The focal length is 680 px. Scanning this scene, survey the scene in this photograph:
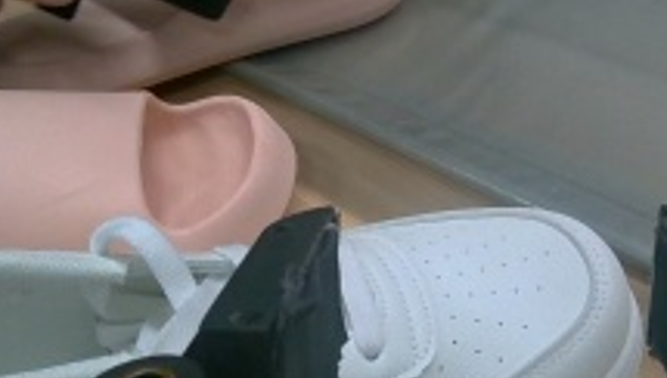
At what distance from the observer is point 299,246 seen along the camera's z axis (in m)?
0.095

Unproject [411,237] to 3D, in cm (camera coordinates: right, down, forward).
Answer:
(2.6, 1.6, 21.7)

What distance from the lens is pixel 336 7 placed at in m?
0.411

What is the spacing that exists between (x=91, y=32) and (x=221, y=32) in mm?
66

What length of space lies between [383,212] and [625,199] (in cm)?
11.0

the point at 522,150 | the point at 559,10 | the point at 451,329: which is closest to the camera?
the point at 451,329

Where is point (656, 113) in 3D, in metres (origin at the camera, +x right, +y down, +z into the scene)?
(0.166, -0.040, 0.329)

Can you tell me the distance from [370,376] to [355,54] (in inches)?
10.66

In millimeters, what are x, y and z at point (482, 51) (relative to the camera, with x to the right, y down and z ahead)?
(89, -82, 394)

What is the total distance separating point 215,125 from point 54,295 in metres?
0.148

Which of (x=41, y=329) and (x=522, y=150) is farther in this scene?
(x=522, y=150)

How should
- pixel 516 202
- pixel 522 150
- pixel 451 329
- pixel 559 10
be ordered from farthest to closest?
1. pixel 559 10
2. pixel 522 150
3. pixel 516 202
4. pixel 451 329

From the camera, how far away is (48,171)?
26.5 centimetres

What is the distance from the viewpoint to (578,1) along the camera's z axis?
0.417 metres

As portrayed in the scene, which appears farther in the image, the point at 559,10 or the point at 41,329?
the point at 559,10

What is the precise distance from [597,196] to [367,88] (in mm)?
147

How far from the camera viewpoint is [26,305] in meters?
0.193

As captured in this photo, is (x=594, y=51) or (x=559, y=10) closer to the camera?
(x=594, y=51)

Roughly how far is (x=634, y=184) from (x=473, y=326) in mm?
152

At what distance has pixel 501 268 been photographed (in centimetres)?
20.2

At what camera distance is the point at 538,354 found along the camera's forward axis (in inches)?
7.20

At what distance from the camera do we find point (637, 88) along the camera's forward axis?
34.5cm

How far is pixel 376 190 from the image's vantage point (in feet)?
1.063
